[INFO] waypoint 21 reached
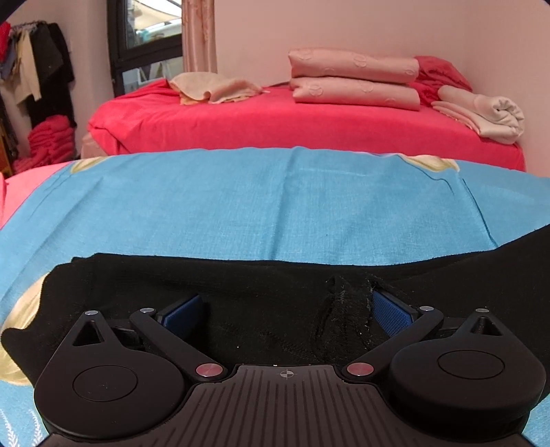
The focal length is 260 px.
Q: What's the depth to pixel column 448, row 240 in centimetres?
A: Around 19.8 cm.
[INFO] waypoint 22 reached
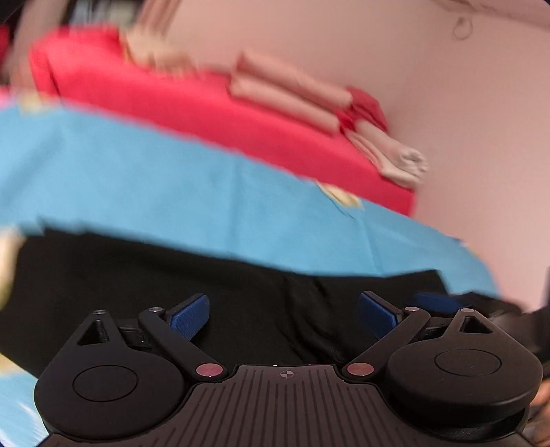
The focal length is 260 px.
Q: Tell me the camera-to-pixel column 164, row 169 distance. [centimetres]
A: Roughly 29.1 cm.
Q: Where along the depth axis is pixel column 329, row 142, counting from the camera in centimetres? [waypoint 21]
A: It's 72.0 cm away.
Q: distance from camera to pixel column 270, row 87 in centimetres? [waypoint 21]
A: The depth is 116.8 cm.
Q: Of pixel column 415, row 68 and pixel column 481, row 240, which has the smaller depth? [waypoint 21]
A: Pixel column 481, row 240 is nearer.
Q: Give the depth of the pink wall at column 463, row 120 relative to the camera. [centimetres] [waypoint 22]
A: Looks like 95.7 cm.
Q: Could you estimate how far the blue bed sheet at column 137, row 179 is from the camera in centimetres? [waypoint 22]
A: Maybe 25.4 cm.
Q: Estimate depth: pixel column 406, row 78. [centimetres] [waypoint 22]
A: 132.0 cm, roughly.
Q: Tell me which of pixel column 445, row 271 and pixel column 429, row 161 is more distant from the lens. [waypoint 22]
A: Farther: pixel column 429, row 161
